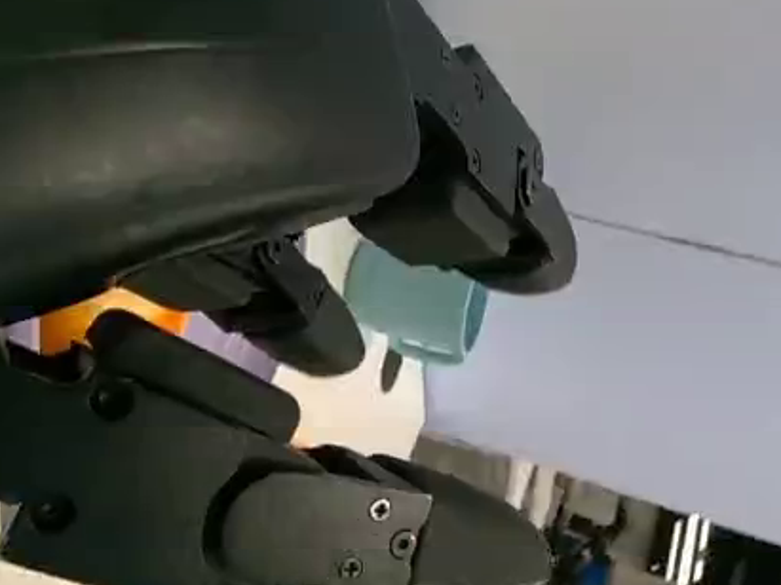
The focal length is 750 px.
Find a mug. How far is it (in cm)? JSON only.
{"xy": [430, 310], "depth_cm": 53.3}
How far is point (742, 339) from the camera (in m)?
0.627
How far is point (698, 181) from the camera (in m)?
0.534
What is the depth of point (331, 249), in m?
0.518
